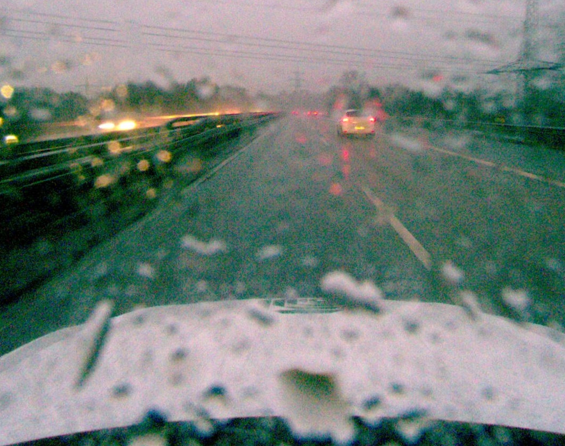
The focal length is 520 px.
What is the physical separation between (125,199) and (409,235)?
16.8ft

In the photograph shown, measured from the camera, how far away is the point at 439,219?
7.13 metres

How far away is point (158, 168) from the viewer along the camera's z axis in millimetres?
11983

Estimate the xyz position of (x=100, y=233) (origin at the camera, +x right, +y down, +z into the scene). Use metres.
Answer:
(-2.22, 0.09, 6.55)

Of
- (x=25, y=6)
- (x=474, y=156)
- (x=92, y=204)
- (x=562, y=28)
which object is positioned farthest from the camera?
(x=562, y=28)

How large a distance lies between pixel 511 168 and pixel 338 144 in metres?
13.1

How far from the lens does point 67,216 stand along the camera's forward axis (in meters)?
7.28

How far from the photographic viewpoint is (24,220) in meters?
6.48

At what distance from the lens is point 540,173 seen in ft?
37.0

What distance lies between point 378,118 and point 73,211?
1935cm

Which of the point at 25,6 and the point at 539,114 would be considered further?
the point at 539,114

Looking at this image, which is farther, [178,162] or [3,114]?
[178,162]

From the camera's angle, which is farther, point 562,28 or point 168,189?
point 562,28

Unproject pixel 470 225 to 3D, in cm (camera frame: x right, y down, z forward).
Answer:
(241, 0, 672)

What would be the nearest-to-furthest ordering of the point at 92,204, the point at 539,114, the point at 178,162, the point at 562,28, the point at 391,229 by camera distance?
the point at 391,229
the point at 92,204
the point at 178,162
the point at 562,28
the point at 539,114

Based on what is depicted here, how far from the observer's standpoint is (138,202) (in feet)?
29.8

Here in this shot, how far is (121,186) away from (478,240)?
6.22 meters

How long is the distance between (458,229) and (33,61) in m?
5.19

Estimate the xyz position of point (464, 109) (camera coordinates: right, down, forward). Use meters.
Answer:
(13.26, -8.05, 36.30)

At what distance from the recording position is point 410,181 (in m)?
10.6

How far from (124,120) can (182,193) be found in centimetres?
2442

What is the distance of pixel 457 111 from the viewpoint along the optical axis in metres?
36.8

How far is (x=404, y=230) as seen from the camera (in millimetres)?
6589
